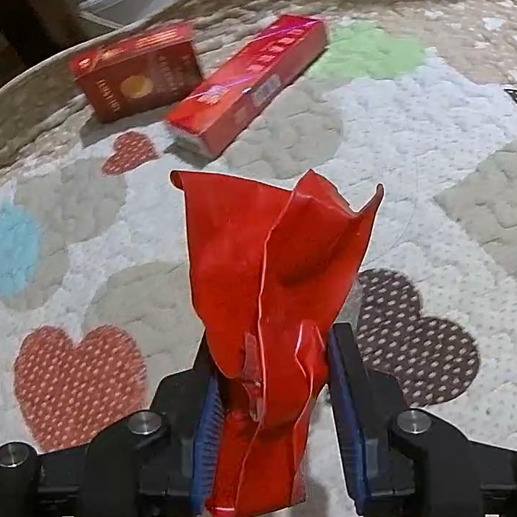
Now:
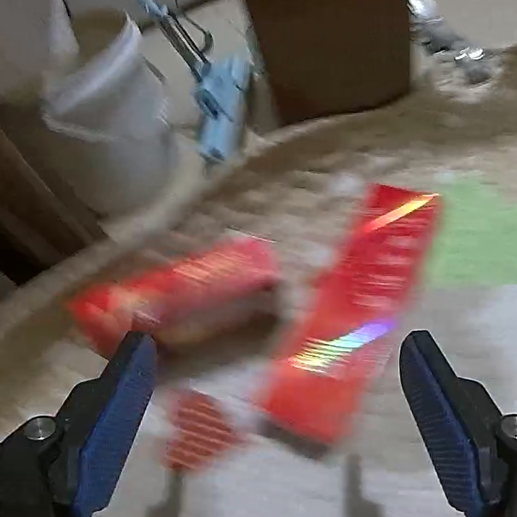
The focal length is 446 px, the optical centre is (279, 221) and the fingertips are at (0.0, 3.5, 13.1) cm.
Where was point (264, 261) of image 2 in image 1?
[186, 32]
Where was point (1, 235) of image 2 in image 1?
[43, 31]
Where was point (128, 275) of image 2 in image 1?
[109, 48]
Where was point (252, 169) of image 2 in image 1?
out of view
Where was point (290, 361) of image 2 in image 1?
[195, 97]
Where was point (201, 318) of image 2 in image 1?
[149, 74]
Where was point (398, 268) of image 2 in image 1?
[276, 52]
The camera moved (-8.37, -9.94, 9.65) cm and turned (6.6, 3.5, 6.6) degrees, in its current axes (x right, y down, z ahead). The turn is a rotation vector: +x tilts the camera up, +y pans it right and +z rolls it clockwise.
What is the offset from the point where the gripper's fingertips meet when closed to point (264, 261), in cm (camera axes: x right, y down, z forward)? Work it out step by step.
Match in image 1: (186, 32)
Lens distortion: too large to triangulate
Estimated depth ≈ 18.0 cm
Right of the camera = (x - centre x) · depth / focal length = (264 - 279) · 18.0 / 446 = -0.6 cm
Down from the camera = (y - centre y) · depth / focal length = (261 - 221) · 18.0 / 446 = 1.6 cm
From the fingertips = (right, down, depth) - fingertips = (-0.6, 1.6, 18.0) - (0.0, 3.5, 13.1) = (-0.6, -1.9, 4.9) cm
Between the fingers? no
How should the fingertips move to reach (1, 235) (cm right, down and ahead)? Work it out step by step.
Match in image 1: (43, 31)
Lens distortion: too large to triangulate
Estimated depth ≈ 17.8 cm
Right of the camera ≈ -12.9 cm
Down from the camera ≈ 0.6 cm
From the fingertips = (right, down, depth) - fingertips = (-12.9, 0.6, 17.8) - (0.0, 3.5, 13.1) = (-12.9, -2.9, 4.7) cm
Between the fingers? no
